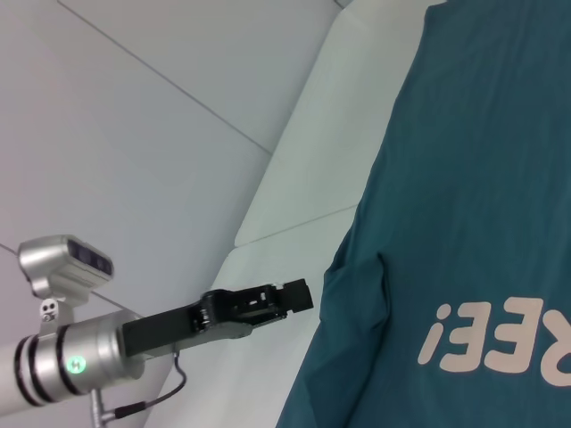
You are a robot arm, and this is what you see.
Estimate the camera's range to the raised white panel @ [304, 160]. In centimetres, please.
Close to 88 centimetres.
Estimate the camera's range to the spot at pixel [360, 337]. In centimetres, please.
Close to 48 centimetres.
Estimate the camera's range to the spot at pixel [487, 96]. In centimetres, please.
Close to 53 centimetres.
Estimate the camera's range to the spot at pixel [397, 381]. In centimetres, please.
Close to 42 centimetres.
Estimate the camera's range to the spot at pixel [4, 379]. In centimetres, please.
Close to 43 centimetres.
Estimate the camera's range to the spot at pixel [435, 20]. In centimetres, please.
Close to 71 centimetres.
